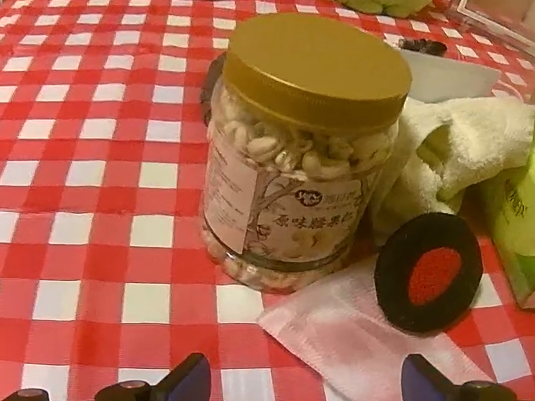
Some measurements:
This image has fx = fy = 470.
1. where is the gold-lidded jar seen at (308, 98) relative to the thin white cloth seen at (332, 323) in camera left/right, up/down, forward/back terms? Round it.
left by 1 cm, up by 11 cm, back by 7 cm
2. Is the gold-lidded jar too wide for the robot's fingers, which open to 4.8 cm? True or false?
true
